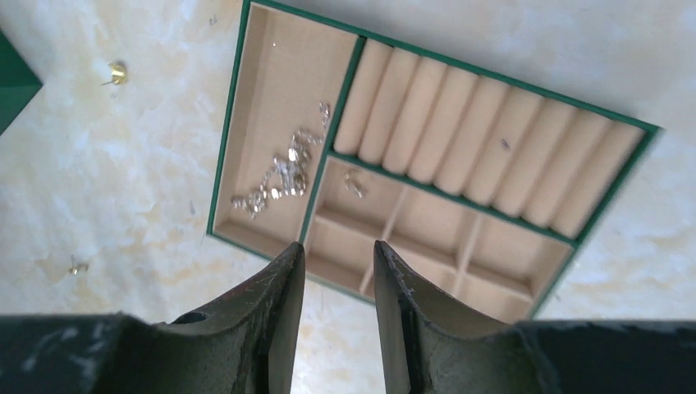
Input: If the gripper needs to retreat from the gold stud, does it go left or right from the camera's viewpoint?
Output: Right.
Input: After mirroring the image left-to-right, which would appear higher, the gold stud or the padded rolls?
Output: The gold stud.
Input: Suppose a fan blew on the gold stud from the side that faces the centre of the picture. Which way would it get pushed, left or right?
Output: Left.
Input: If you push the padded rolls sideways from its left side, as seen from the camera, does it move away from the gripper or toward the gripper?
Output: Away from the gripper.
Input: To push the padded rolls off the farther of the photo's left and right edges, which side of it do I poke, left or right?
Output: Right.
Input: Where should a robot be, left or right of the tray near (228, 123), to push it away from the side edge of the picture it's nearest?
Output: Left.
